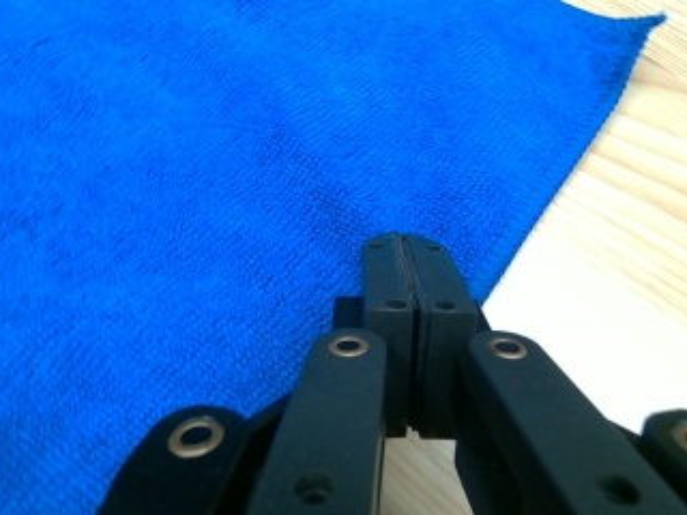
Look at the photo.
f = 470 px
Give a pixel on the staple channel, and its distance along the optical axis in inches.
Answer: Not in this picture.
